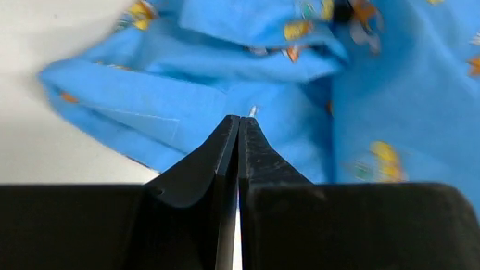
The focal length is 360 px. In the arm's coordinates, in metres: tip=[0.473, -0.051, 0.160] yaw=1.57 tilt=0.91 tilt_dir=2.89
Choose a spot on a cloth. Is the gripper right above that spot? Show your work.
Cloth: at (422, 89)
Where the gripper would land: (197, 104)
Offset right in the image: about 0.133 m
Offset up in the image: about 0.010 m
Image right, in the arm's axes = (cos(yaw), sin(yaw)) = (cos(1.57), sin(1.57)) = (0.001, 1.000)
Image up, in the arm's axes = (-sin(yaw), cos(yaw)) = (-1.000, 0.001)
Move = offset right * image right + offset up * image up = 0.133 * (0.001, 1.000) + 0.010 * (-1.000, 0.001) = (-0.010, 0.133) m
Target = tip + move = (0.473, -0.051) + (-0.010, 0.133) = (0.463, 0.082) m
Distance to move = sqrt((-0.010)^2 + 0.133^2) = 0.133 m
Lined up (within 0.02 m)? 0.133 >= 0.02, so no
